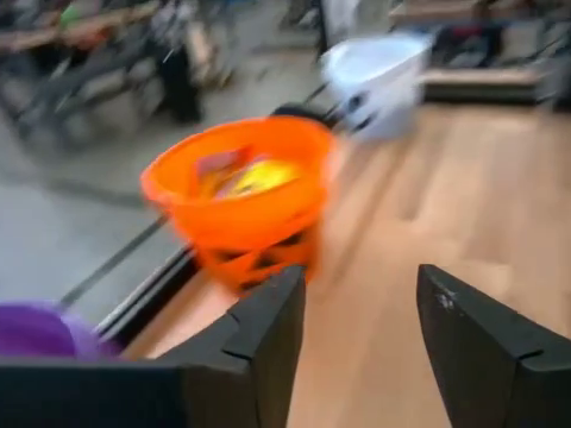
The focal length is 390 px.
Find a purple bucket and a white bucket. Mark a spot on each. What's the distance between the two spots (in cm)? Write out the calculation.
Purple bucket: pixel (16, 328), depth ≈ 20.3 cm
White bucket: pixel (381, 118), depth ≈ 53.6 cm
Difference in the image plane ≈ 30.9 cm
Depth difference = 53.6 − 20.3 = 33.3 cm
Straight-line distance = √(difference in the image plane² + depth difference²) = √(30.9² + 33.3²) = 45.4 cm
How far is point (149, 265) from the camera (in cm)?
176.9
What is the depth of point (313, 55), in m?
4.648
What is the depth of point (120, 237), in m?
1.990
